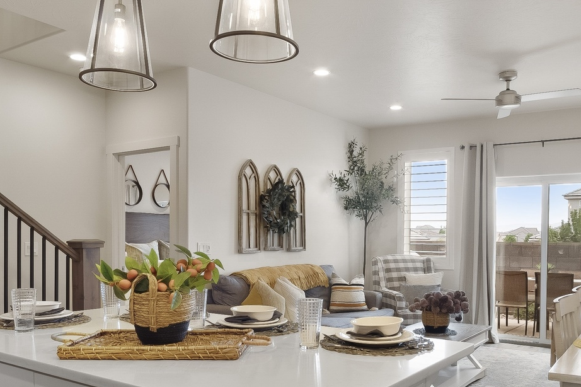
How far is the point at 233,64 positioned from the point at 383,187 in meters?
2.87

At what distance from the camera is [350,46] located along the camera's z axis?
421 centimetres

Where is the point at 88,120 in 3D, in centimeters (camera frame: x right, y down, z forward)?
(-185, -65, 534)

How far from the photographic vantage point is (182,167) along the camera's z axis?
4743 millimetres

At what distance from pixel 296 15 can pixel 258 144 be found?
2027 mm

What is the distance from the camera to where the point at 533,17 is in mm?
3548

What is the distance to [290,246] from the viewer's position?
231 inches

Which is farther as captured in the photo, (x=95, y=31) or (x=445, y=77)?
(x=445, y=77)

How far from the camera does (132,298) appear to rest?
168 cm

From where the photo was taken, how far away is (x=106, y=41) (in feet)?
5.74

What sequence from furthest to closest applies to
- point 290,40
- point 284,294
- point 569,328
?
1. point 284,294
2. point 569,328
3. point 290,40

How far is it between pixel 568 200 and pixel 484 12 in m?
3.47

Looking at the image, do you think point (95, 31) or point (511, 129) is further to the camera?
point (511, 129)

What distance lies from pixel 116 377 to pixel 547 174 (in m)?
5.94

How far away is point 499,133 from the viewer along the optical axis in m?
6.50

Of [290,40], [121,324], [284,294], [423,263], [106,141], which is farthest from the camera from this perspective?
[423,263]

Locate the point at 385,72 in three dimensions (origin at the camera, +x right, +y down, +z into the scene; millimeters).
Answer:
(844, -1041, 4846)

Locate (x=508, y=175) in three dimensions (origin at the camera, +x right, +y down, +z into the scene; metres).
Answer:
(2.63, -0.21, 6.43)

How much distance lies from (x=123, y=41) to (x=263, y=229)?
151 inches

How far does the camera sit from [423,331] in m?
4.29

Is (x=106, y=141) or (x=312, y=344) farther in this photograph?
(x=106, y=141)

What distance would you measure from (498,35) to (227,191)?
8.64 ft

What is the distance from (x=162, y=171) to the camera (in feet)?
22.2
